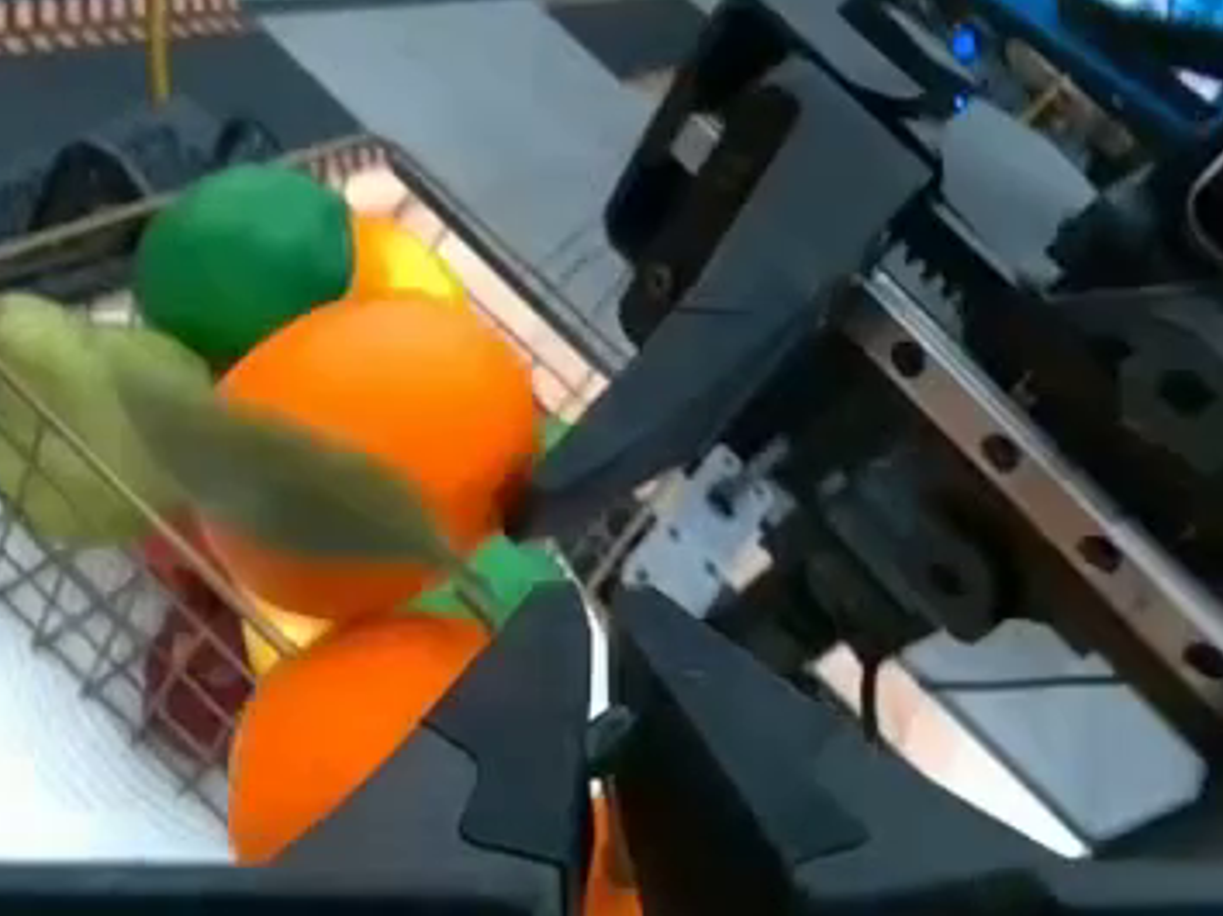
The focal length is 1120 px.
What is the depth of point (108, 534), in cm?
37.5
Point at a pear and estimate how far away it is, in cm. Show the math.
Position in the image: (67, 354)
Endpoints: (45, 536), (95, 324)
Apparent span = √((95 - 45)² + (536 - 324)²) = 218 px
Physical span ≈ 7.4 cm
Distance from the camera = focal length · physical span / apparent span = 1120 · 7.4 / 218 = 38.0 cm
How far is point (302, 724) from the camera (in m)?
0.134
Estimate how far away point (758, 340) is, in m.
0.148
